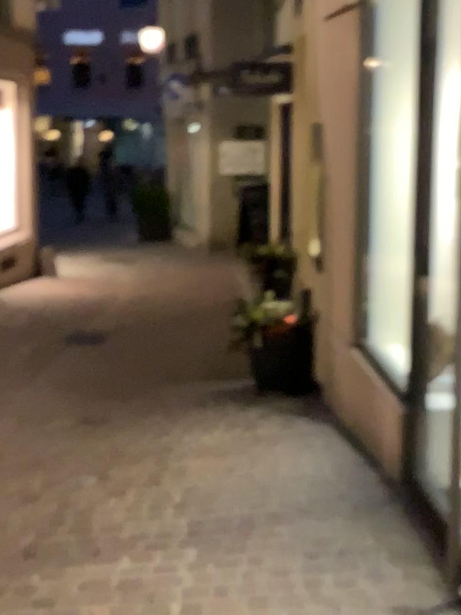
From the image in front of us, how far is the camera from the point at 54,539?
12.4ft

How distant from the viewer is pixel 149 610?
10.3 ft

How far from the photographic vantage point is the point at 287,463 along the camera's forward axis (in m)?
4.59

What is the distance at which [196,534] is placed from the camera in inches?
148
